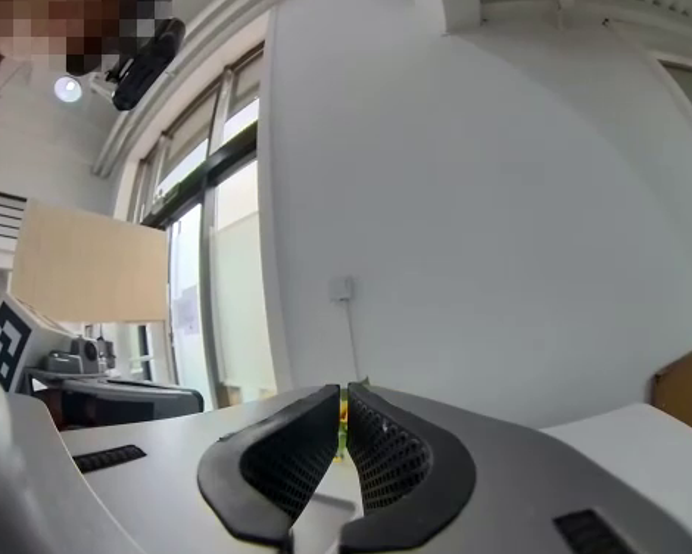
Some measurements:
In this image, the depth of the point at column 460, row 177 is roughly 0.67 m.
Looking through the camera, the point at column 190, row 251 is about 1.81 m away.
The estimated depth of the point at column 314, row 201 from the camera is 0.90 m.
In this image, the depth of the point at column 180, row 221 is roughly 2.00 m.
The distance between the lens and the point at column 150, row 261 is 1.22 m.
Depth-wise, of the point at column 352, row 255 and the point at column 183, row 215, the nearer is the point at column 352, row 255.
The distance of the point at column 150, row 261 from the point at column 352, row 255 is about 1.42 m.
